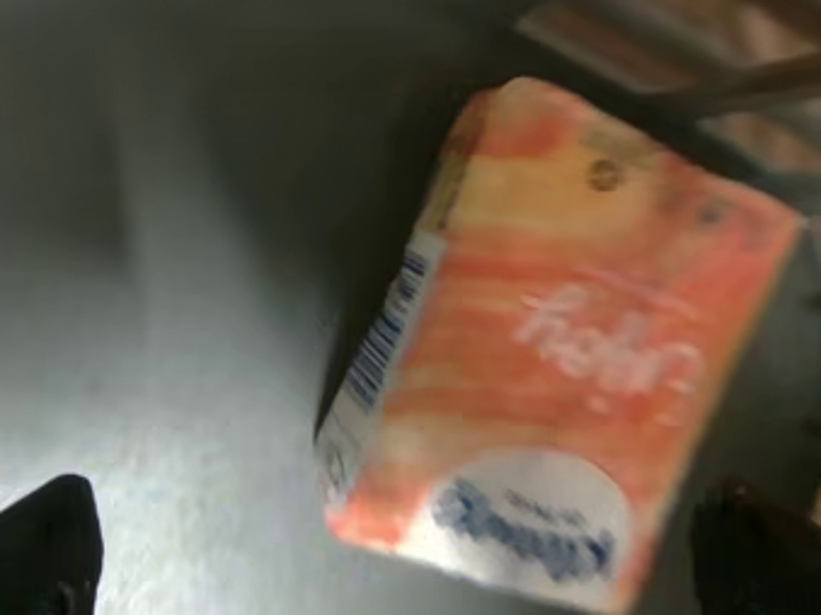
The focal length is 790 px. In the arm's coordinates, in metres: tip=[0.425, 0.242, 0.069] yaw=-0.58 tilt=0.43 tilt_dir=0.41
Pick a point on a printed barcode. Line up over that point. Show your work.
Printed barcode: at (371, 361)
Where the gripper would land: (352, 466)
Gap right in the image: about 0.004 m
Gap up in the image: about 0.014 m
Image right, in the arm's axes = (cos(yaw), sin(yaw)) = (cos(-0.58), sin(-0.58)) = (0.836, -0.548)
Image up, in the arm's axes = (-sin(yaw), cos(yaw)) = (0.548, 0.836)
Move = gap right * image right + gap up * image up = 0.004 * (0.836, -0.548) + 0.014 * (0.548, 0.836) = (0.011, 0.010) m
Target = tip + move = (0.425, 0.242) + (0.011, 0.010) = (0.436, 0.252) m
Distance to move = sqrt(0.011^2 + 0.010^2) = 0.015 m
Lined up before the move (within 0.02 m)? 0.015 < 0.02, so yes
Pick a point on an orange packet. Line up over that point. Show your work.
Orange packet: at (592, 265)
Where the gripper would land: (352, 466)
Gap right in the image: about 0.032 m
Gap up in the image: about 0.029 m
Image right, in the arm's axes = (cos(yaw), sin(yaw)) = (cos(-0.58), sin(-0.58)) = (0.836, -0.548)
Image up, in the arm's axes = (-sin(yaw), cos(yaw)) = (0.548, 0.836)
Move = gap right * image right + gap up * image up = 0.032 * (0.836, -0.548) + 0.029 * (0.548, 0.836) = (0.043, 0.007) m
Target = tip + move = (0.425, 0.242) + (0.043, 0.007) = (0.468, 0.249) m
Distance to move = sqrt(0.043^2 + 0.007^2) = 0.044 m
Lined up before the move (within 0.02 m)? 0.044 >= 0.02, so no
